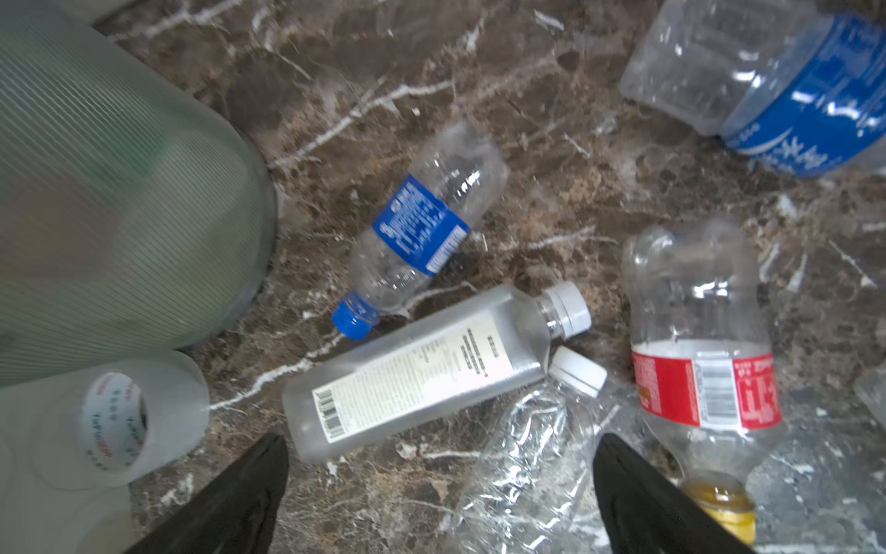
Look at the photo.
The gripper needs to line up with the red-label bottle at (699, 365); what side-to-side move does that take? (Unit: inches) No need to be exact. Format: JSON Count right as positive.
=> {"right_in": 5}
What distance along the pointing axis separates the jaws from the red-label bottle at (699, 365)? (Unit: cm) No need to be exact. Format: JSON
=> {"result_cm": 6}
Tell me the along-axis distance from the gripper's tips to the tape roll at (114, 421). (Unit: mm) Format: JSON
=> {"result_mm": 136}
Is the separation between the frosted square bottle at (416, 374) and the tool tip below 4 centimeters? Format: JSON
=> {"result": false}
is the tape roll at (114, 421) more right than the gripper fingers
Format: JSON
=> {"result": false}
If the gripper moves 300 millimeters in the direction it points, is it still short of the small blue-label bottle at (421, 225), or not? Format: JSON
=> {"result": false}
